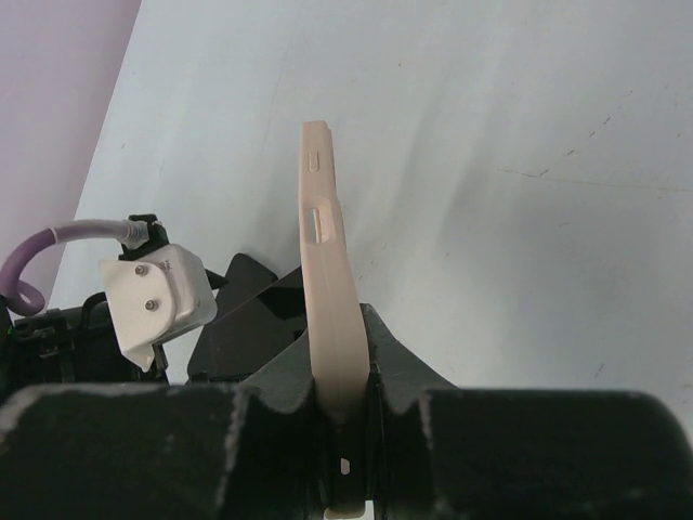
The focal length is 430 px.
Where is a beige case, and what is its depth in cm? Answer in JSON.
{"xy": [340, 363], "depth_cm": 8.9}
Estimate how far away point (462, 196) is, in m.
0.310
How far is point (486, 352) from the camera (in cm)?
28.2
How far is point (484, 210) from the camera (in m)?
0.298
